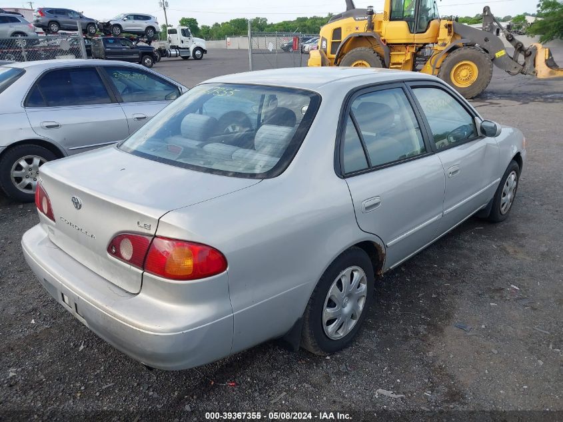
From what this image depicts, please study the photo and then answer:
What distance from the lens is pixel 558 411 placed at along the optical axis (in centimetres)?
233

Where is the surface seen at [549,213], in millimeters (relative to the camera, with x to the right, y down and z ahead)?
(2971, 22, 5004)

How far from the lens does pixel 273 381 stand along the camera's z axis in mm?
2549

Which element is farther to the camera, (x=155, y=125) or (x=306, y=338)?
(x=155, y=125)

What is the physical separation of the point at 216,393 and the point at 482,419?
1382 millimetres

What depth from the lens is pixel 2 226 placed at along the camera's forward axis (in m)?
4.68

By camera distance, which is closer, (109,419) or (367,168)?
(109,419)

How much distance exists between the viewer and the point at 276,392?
2467 millimetres

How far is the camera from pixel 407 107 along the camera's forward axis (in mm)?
3273

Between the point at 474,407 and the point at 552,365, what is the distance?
26.1 inches

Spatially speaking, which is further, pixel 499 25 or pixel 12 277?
pixel 499 25

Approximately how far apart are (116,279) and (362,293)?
1.46 metres

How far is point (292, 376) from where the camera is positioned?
102 inches

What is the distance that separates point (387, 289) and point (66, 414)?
7.58 ft

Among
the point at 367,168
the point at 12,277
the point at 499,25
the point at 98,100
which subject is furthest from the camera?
the point at 499,25

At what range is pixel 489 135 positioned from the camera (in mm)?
3961

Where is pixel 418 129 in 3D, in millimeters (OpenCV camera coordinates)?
(1001, -593, 3291)

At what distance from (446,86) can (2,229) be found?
4.47 meters

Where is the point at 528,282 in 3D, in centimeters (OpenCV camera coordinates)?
(198, 57, 361)

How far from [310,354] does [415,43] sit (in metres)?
13.2

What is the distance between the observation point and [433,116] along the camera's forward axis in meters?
3.51

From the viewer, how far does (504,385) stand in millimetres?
2512

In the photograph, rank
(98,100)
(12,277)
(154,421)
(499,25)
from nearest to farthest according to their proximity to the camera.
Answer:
(154,421) < (12,277) < (98,100) < (499,25)
